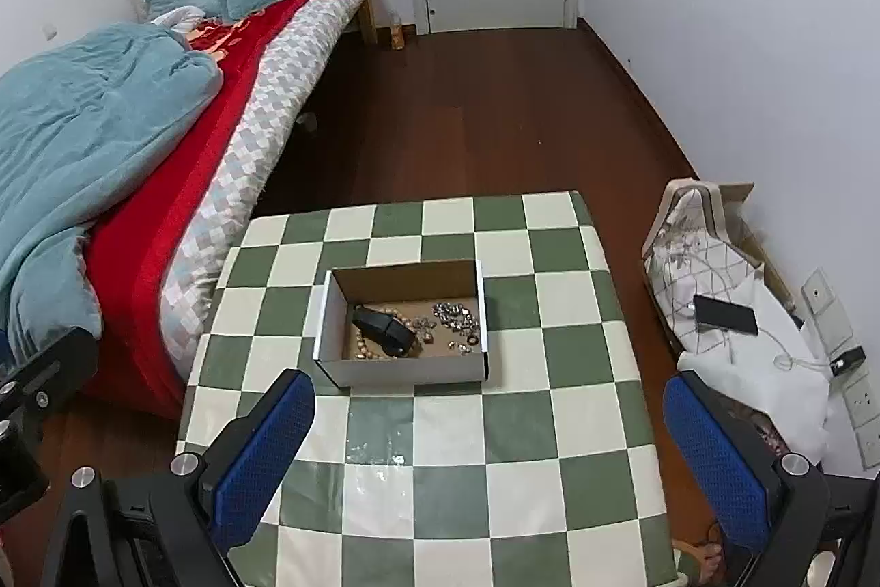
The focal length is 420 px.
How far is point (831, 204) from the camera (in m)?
0.636
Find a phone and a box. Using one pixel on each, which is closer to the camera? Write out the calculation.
Phone: pixel (720, 314), depth ~ 75.4 cm
Box: pixel (409, 290), depth ~ 50.3 cm
Compare the depths: 50.3 < 75.4
Closer to the camera: box
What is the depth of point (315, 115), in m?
1.585
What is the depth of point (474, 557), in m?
0.329
